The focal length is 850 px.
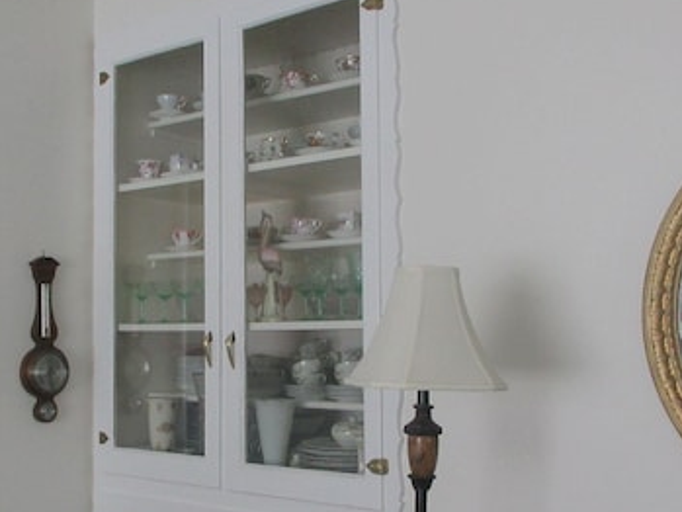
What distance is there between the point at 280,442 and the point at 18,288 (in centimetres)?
91

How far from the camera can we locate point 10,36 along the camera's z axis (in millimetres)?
2447

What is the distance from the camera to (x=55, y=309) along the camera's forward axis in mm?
2491

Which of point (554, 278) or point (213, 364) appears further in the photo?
point (213, 364)

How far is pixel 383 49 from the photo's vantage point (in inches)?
79.4

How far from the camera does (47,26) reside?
2.55 m

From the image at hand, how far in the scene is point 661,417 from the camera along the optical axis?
1.60 meters

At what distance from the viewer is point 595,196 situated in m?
1.71

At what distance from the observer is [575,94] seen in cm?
175

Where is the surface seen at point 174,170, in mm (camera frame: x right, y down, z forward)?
(-476, -241, 2431)

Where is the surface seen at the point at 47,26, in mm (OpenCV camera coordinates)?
(-875, -682, 2551)

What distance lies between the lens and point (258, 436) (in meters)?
2.16

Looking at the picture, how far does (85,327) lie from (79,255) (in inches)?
8.8

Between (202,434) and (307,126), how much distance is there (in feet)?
2.86

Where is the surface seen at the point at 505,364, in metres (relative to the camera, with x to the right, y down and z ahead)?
(0.35, 0.23, 1.79)

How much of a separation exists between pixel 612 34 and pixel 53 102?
1624mm

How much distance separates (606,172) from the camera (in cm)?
170

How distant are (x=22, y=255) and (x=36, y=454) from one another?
1.90 ft

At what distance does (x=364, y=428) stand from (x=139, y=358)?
841 millimetres

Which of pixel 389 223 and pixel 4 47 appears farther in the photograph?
pixel 4 47

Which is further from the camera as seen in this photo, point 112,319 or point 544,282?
point 112,319
